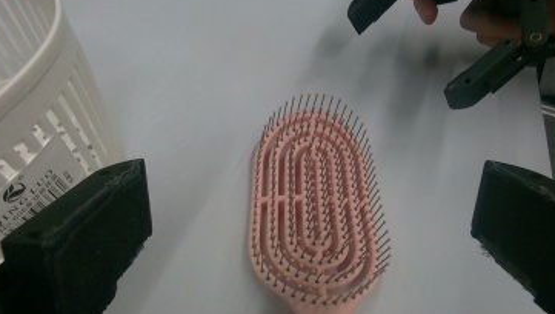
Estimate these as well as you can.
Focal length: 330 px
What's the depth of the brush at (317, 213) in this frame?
The brush at (317, 213) appears at a camera distance of 187 mm.

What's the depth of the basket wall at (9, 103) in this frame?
In this image, the depth of the basket wall at (9, 103) is roughly 106 mm.

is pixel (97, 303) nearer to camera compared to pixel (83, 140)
yes

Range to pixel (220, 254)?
In this image, the depth of pixel (220, 254) is roughly 184 mm.

